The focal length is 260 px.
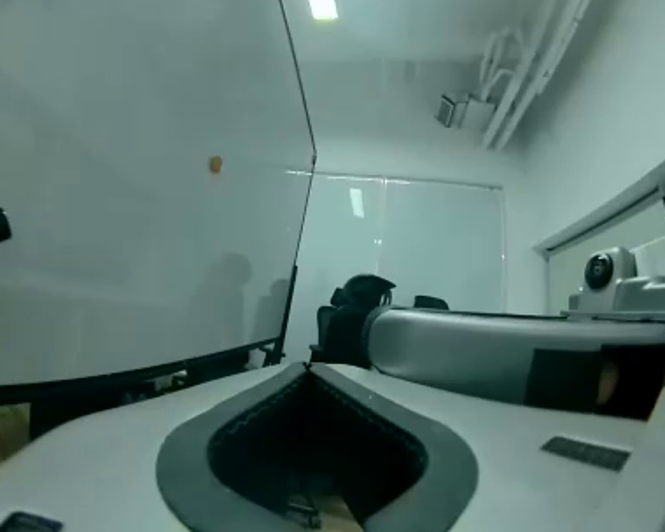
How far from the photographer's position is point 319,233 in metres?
2.47

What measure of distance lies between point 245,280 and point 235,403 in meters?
0.62

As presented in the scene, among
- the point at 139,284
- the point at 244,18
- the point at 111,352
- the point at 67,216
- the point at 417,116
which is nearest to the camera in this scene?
the point at 67,216

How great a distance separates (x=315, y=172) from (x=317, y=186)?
15.3cm

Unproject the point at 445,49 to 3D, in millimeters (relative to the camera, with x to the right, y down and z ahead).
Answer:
(1154, -2050, 2006)

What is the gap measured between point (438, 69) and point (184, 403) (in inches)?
126.99

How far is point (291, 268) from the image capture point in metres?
1.13

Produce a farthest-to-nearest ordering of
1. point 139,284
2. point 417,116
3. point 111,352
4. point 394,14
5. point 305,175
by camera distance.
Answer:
point 417,116
point 394,14
point 305,175
point 139,284
point 111,352

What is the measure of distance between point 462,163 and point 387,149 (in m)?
0.78

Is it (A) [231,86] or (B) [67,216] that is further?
(A) [231,86]

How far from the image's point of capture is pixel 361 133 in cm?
254.9

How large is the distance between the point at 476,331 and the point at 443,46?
9.895 feet

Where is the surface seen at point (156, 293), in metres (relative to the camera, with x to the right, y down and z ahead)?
(-0.255, 0.045, 0.338)

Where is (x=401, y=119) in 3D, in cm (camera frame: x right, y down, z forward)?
(76.4, -153.4, 254.0)

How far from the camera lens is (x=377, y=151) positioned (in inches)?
99.04

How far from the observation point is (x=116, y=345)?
0.885 feet

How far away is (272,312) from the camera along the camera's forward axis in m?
0.96

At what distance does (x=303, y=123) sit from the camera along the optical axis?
94.9 cm

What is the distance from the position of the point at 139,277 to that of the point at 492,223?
2.78 metres

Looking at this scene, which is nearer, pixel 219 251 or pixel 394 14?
pixel 219 251

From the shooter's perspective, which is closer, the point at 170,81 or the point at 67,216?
the point at 67,216

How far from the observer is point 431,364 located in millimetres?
80

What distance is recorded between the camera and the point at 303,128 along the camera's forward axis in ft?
3.16
